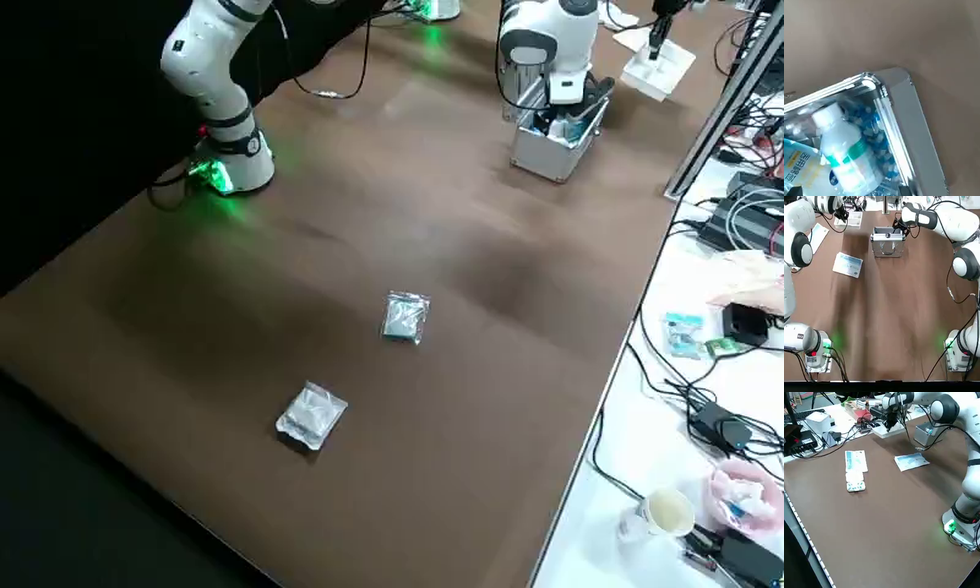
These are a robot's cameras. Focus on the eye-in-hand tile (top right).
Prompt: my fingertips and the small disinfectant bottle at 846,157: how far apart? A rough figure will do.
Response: ~6 cm

